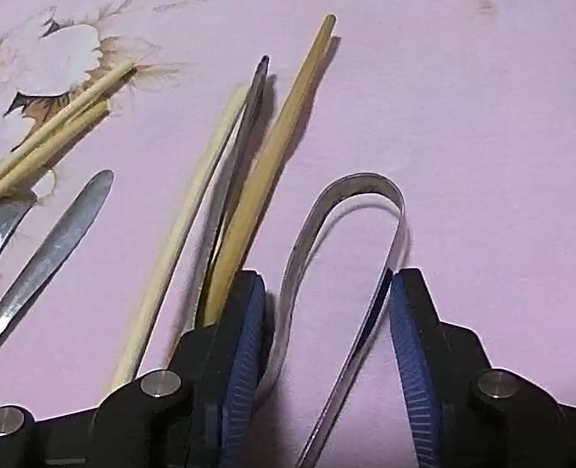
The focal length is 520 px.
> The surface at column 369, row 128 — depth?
17.0 cm
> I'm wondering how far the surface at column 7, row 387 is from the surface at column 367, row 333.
10.2 cm
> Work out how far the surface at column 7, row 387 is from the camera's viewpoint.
13.1 cm
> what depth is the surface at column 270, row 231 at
15.1 cm
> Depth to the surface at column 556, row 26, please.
19.3 cm
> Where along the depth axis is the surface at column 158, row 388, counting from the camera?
8.2 cm
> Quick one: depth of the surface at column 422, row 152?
16.2 cm
